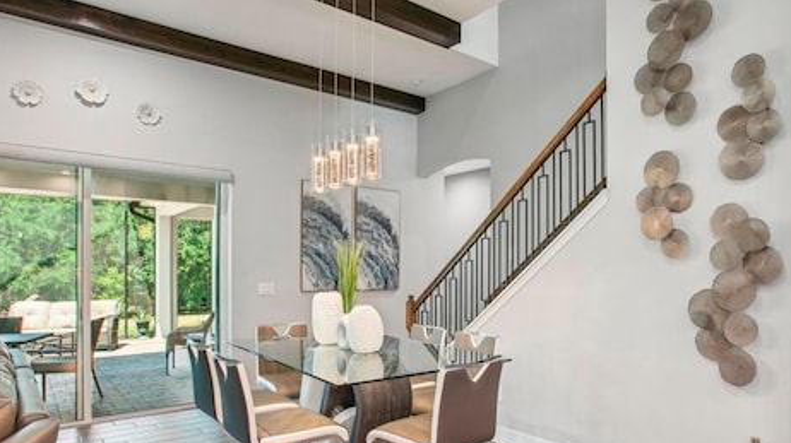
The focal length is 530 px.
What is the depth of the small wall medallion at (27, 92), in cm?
425.8
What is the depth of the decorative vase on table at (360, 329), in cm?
335.9
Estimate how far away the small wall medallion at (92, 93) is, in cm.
453.9
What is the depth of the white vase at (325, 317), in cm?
368.4
